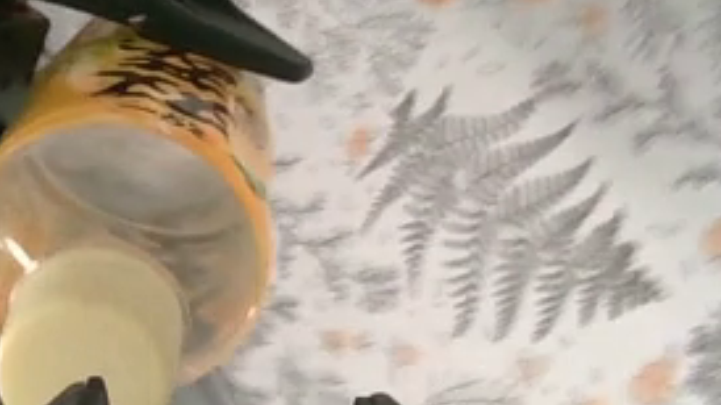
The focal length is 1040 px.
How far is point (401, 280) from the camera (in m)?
0.47
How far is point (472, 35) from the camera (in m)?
0.47
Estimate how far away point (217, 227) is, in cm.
20.3
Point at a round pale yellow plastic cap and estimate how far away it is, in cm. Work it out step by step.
Location: (96, 314)
Endpoints: (5, 319), (181, 363)
Size in the image = √((181 − 5)² + (363 − 319)²) = 181 px
True size ≈ 2.9 cm
Distance from the camera = focal length × true size ÷ size in the image = 1040 × 2.9 ÷ 181 = 16.7 cm
